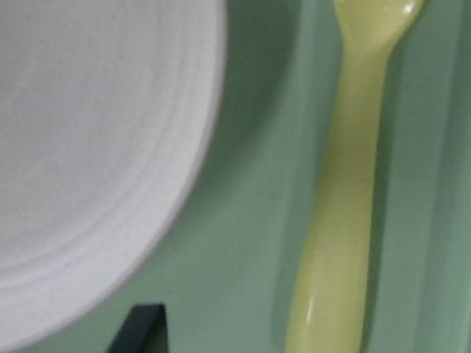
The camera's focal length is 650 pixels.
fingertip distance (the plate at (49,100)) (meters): 0.11
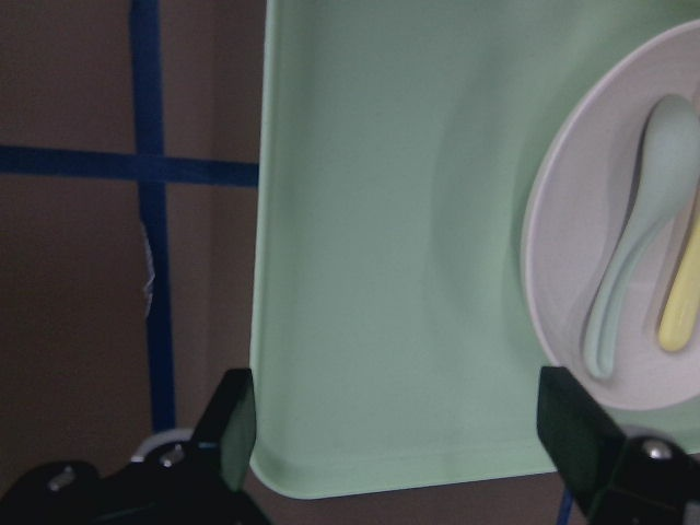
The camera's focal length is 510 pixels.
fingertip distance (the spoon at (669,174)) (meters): 0.18
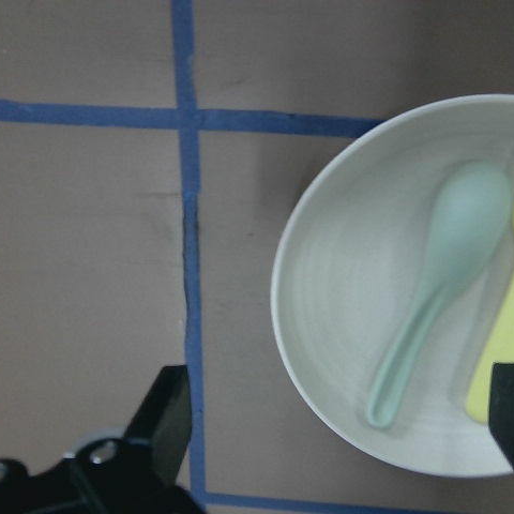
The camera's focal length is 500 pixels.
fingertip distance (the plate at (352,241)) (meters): 0.11
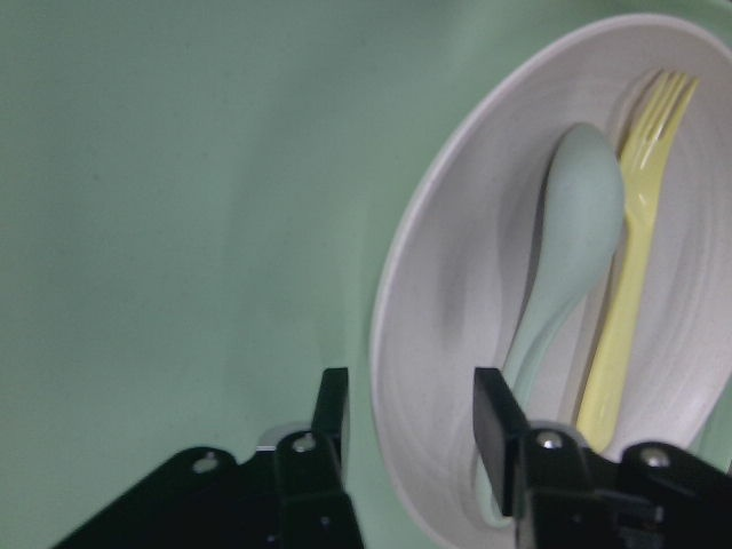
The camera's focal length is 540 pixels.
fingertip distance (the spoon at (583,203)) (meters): 0.09
